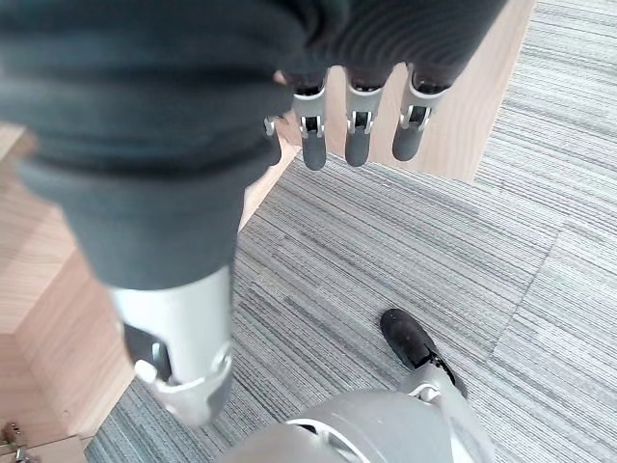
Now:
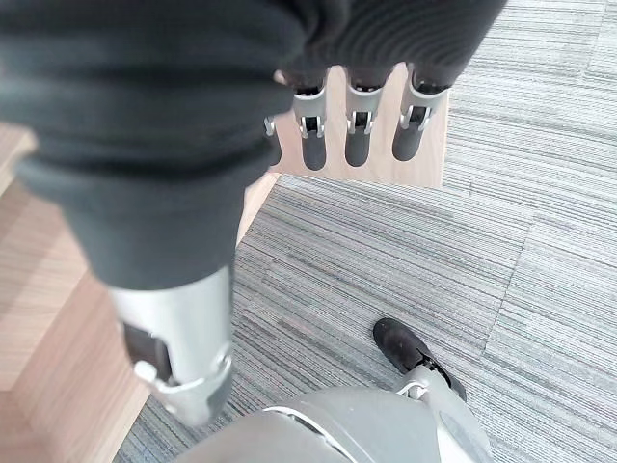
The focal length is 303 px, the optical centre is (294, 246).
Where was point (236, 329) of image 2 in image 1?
[242, 300]
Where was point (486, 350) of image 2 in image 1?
[493, 353]
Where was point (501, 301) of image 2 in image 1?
[517, 306]
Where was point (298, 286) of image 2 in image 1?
[308, 266]
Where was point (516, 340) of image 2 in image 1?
[526, 346]
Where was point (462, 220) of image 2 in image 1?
[488, 218]
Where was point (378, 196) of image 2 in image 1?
[402, 183]
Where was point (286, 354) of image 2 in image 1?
[290, 331]
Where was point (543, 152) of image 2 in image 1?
[584, 157]
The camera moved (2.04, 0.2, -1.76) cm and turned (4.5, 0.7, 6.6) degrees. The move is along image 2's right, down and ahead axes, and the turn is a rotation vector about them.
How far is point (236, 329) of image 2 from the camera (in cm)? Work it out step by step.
In image 1: (242, 300)
Lens distortion: small
Corrected for the turn = (242, 300) rotated by (-4.5, -0.7, -6.6) degrees = (245, 331)
Parallax in x = 245 - 236 = 9 px, too small to triangulate
Estimated depth ≈ 63.6 cm
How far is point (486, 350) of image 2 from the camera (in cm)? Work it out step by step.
In image 1: (493, 353)
Lens distortion: small
Corrected for the turn = (493, 353) rotated by (-4.5, -0.7, -6.6) degrees = (506, 355)
Parallax in x = 506 - 486 = 20 px
Pixels from centre = 506 - 294 = 212 px
Depth = (focal length * move right - pixels from centre * move ahead) / parallax = (303 * 2.04 - 212 * (-1.76)) / 20 = (618.12 - (-373.12)) / 20 = 991.24 / 20 = 49.6 cm
